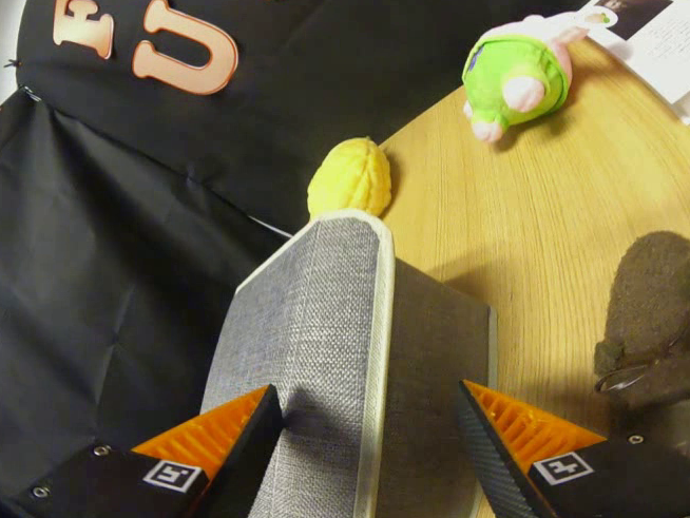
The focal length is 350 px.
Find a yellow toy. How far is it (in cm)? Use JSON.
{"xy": [350, 178], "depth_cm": 49.7}
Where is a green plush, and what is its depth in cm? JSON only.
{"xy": [517, 77], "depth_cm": 26.0}
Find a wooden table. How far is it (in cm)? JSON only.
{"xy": [525, 212], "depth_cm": 31.5}
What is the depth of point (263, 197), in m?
1.079
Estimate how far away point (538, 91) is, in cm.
25.7
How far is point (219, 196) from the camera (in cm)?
107.1
